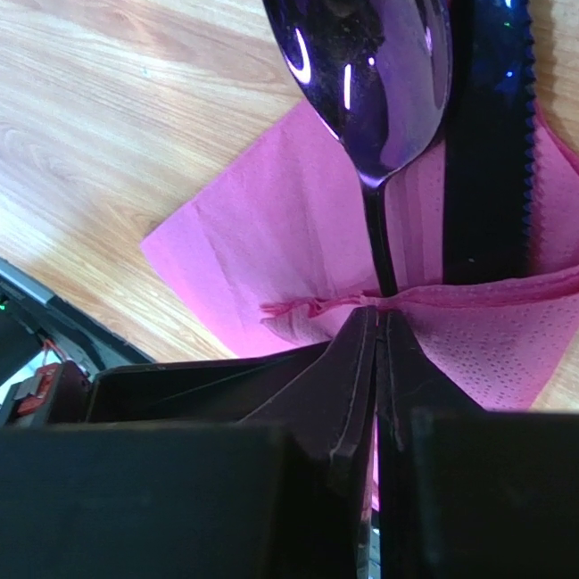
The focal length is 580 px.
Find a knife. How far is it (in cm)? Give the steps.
Position in the image: (491, 111)
Endpoints: (447, 110), (535, 111)
Span in pixels = √((535 - 447)² + (111 - 110)²) = 88 px
Actual span ≈ 1.6 cm
Distance from the camera = focal length × actual span / span in pixels = 580 × 1.6 / 88 = 10.5 cm
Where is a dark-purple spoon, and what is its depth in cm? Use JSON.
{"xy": [353, 56], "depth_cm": 9.9}
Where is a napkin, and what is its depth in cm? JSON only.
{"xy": [242, 239], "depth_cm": 18.5}
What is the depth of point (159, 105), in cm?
16.5
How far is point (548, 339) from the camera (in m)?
0.125
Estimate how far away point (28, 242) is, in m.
0.371
